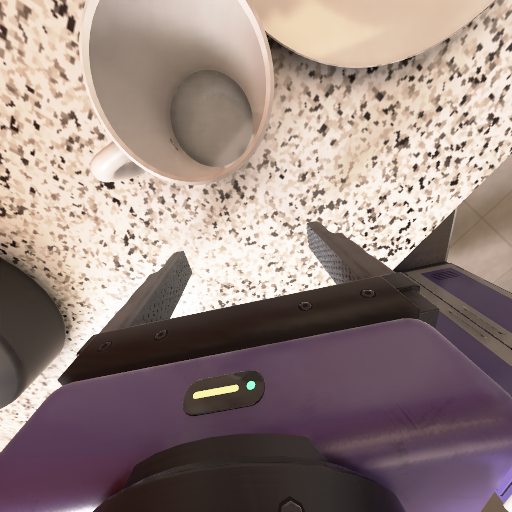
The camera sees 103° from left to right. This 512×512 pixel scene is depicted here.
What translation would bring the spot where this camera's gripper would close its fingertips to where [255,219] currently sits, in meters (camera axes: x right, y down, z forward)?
(0.008, -0.031, 0.025)

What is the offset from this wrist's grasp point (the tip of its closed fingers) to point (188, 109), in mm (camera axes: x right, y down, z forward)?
(-46, -111, -22)

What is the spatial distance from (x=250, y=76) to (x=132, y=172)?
0.101 meters

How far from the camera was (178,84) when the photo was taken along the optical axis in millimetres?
156

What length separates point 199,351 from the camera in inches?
2.38

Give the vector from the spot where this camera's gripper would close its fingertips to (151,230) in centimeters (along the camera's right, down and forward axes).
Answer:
(-10.0, -2.0, 2.5)

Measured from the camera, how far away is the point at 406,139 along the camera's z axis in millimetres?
185

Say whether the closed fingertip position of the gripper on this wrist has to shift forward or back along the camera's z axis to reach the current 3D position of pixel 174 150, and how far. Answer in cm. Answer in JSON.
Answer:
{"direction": "back", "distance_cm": 3.1}

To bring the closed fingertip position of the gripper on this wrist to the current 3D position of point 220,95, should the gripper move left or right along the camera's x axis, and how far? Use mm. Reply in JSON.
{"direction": "left", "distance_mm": 20}

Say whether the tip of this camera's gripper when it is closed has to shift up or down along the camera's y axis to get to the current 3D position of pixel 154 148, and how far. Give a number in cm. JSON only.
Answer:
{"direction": "up", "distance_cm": 5.9}

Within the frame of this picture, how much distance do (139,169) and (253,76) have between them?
0.332ft

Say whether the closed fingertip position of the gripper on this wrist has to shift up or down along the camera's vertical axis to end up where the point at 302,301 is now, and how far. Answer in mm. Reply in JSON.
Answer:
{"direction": "down", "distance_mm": 22}

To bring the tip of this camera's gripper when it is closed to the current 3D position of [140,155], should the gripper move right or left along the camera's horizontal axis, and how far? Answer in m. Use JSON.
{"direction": "left", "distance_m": 0.049}

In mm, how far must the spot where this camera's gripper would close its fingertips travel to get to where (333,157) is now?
117

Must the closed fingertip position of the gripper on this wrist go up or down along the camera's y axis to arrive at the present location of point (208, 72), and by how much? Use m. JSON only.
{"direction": "up", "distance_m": 0.133}

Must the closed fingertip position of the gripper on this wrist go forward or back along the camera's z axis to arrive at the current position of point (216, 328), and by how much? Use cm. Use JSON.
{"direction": "back", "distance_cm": 11.8}

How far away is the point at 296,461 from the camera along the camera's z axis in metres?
0.031

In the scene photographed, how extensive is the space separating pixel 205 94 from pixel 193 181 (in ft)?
0.349

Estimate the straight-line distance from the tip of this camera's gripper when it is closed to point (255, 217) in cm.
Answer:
4.2

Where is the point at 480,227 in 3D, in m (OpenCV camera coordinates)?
(1.334, -0.169, 1.211)
